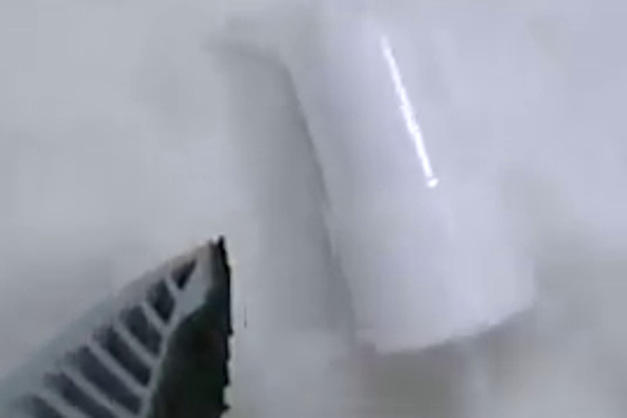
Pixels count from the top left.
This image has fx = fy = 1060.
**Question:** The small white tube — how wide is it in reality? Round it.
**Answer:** 2 cm

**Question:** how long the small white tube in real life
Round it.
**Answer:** 5 cm

